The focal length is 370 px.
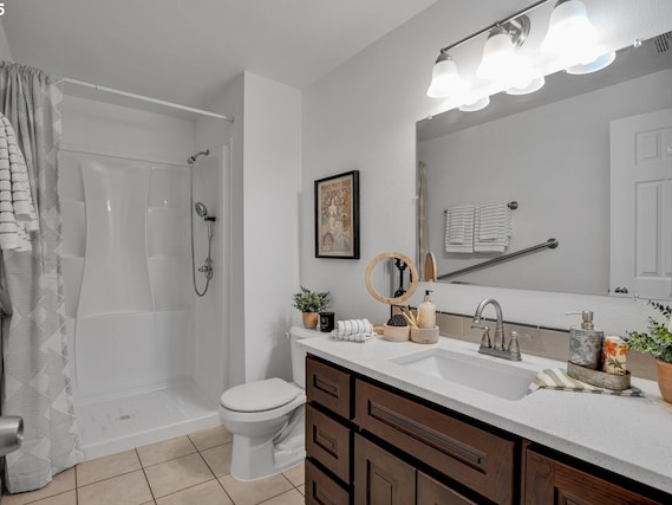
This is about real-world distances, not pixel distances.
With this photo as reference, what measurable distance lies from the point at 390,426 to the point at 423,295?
801 mm

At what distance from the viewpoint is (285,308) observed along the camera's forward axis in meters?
2.64

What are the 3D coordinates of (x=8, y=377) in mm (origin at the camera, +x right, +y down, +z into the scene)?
(-1674, 640, 1837)

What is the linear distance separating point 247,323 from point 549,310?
177 centimetres

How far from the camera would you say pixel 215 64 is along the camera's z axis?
7.76ft

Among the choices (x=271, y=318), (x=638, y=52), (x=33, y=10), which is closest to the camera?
(x=638, y=52)

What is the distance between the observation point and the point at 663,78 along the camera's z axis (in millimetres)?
1139

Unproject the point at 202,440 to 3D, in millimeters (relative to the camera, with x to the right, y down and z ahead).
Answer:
(-872, 1224, 2370)

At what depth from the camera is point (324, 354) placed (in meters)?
1.47

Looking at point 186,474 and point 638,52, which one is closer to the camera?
point 638,52

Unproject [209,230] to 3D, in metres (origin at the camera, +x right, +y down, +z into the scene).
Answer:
(-1.01, -0.18, 2.90)

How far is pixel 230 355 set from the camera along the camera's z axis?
2642mm

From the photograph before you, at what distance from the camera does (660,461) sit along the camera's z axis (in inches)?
27.6

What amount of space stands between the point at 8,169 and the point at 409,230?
171 cm

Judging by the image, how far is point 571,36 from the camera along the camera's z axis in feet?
4.07

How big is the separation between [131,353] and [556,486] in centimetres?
321

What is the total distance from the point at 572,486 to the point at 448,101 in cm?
154

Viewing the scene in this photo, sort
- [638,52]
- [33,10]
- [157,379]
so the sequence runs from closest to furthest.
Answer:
[638,52] → [33,10] → [157,379]

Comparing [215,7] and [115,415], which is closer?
[215,7]

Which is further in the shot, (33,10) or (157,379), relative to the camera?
(157,379)

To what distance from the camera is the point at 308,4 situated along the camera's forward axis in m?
1.82

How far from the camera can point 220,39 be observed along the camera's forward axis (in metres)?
2.09

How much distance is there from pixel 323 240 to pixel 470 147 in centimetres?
114
